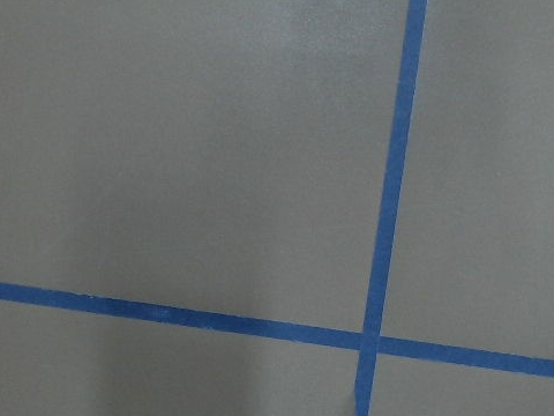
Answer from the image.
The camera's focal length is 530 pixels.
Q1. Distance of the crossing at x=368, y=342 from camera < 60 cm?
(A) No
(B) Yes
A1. (B) Yes

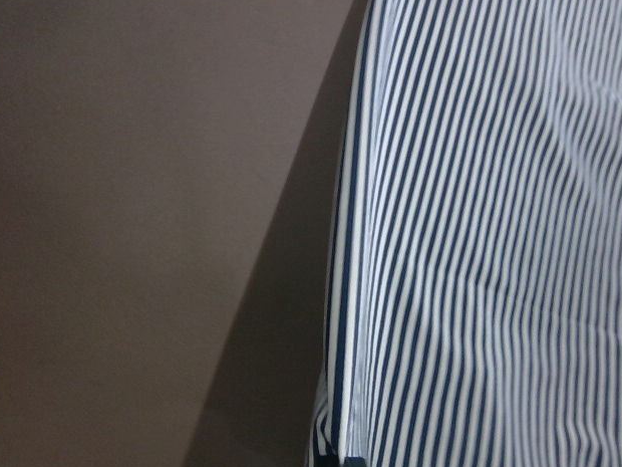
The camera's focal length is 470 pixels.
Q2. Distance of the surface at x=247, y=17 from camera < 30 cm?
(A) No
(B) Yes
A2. (B) Yes

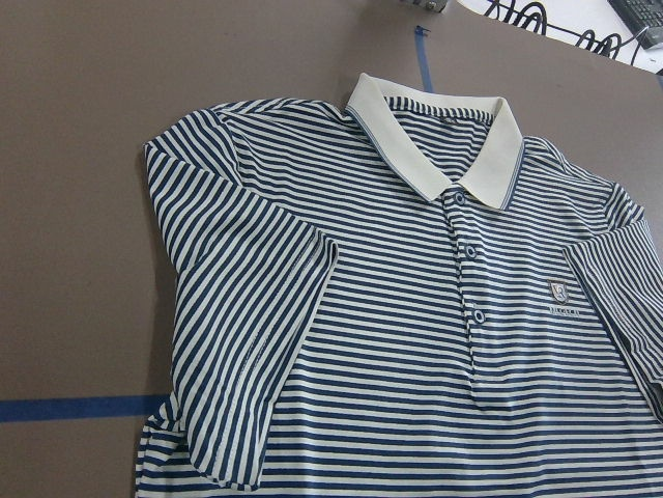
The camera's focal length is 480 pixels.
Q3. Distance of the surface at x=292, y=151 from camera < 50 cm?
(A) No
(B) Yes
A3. (B) Yes

